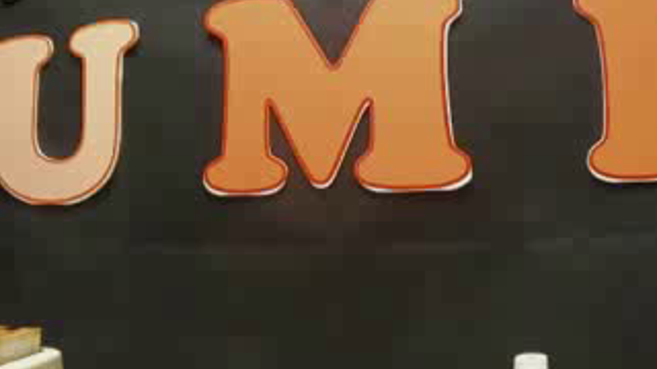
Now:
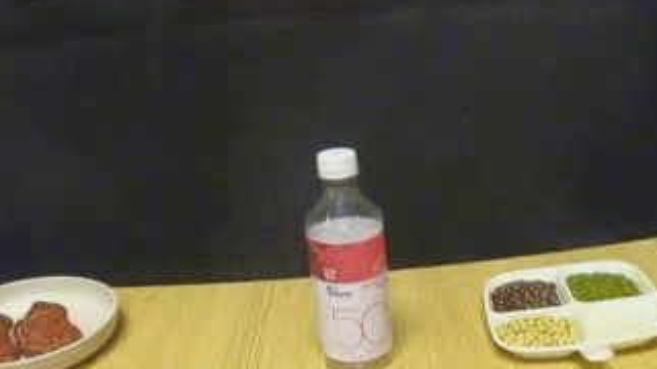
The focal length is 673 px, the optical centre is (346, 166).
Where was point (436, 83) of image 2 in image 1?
[584, 298]
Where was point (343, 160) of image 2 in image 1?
[536, 363]
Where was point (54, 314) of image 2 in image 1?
out of view
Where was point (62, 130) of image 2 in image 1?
[237, 320]
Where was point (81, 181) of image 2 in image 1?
[248, 368]
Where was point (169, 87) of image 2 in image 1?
[346, 291]
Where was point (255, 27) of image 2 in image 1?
[429, 244]
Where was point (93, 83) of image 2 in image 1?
[273, 281]
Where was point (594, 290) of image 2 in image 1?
out of view
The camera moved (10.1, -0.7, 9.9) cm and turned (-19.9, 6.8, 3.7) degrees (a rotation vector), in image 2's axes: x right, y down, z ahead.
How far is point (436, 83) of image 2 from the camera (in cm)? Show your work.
Match in image 1: (584, 298)
Lens distortion: too large to triangulate
Estimated depth ≈ 72.2 cm
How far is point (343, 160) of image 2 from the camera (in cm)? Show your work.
Match in image 1: (536, 363)
Lens distortion: too large to triangulate
Estimated depth ≈ 47.6 cm
